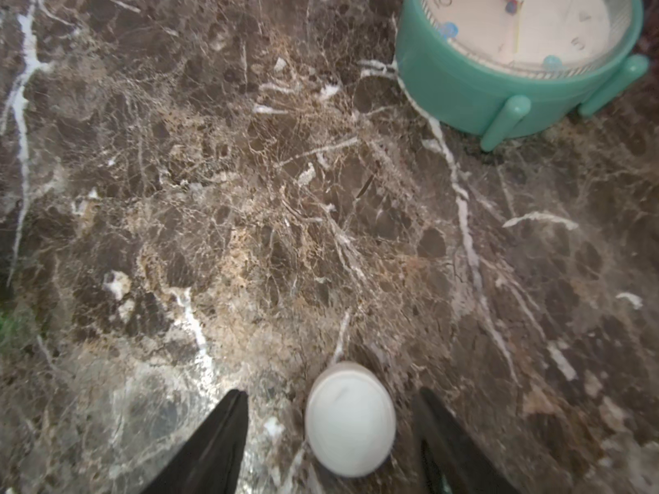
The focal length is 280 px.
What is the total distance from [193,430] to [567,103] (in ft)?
0.804

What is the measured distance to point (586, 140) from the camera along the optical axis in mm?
172

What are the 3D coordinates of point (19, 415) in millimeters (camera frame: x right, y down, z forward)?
(-151, 76, 131)

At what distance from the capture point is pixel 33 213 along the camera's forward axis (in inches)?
6.27

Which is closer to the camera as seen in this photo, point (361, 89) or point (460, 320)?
point (460, 320)

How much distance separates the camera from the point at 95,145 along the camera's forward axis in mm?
172

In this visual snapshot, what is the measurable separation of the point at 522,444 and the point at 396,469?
0.059 m

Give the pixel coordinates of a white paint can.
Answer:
[350, 421]

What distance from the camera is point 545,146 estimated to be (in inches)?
6.74

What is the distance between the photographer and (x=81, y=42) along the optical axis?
19.4 centimetres

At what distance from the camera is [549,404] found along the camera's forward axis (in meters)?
0.133

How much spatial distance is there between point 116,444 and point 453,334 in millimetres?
170

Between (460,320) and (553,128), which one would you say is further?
(553,128)

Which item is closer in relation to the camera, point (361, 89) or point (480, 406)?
point (480, 406)

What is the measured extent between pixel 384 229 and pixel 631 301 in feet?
0.431

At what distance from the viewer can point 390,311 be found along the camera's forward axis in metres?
0.144

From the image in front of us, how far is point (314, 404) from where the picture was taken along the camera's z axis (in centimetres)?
10.5

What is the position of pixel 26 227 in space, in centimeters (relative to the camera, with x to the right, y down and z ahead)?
(-17.6, -1.1, 15.7)
